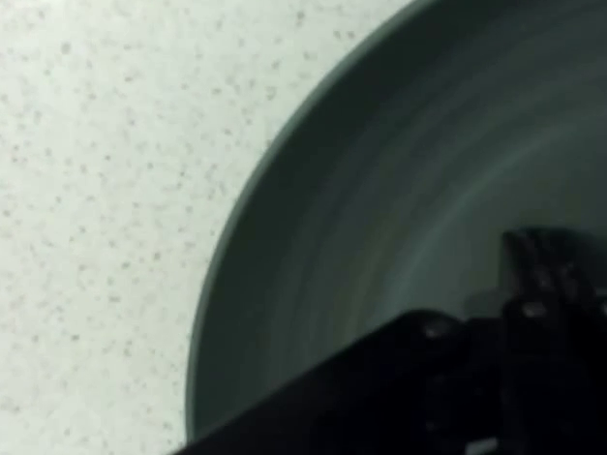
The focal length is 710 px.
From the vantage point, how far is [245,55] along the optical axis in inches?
7.17

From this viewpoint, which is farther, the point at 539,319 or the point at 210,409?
the point at 210,409

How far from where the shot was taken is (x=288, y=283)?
19.3 cm

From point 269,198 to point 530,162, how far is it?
6.6 centimetres

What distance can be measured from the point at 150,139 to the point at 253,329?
58mm

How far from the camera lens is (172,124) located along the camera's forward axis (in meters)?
0.194

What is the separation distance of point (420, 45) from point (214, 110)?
0.059 m

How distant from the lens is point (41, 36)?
0.648 ft

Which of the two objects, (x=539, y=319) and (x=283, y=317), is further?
(x=283, y=317)

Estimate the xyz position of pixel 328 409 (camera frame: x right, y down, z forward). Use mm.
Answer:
(4, 26, 102)

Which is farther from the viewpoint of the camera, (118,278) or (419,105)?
(118,278)

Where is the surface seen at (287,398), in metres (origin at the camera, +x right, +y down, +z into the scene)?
(-0.002, 0.025, 0.106)

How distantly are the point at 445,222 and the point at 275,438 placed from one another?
9.5 cm

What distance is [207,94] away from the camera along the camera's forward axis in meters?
0.188

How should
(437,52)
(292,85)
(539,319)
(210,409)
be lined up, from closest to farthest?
(539,319)
(437,52)
(292,85)
(210,409)

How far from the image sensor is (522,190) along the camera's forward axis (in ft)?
0.557

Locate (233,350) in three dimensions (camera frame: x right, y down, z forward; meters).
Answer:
(-0.018, 0.034, 0.201)

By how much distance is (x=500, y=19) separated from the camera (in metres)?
0.152

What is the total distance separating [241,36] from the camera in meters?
0.181

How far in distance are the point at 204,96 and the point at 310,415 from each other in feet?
0.360

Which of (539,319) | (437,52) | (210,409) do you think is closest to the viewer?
(539,319)

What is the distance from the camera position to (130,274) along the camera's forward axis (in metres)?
0.212

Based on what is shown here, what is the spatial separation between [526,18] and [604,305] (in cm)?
6.6
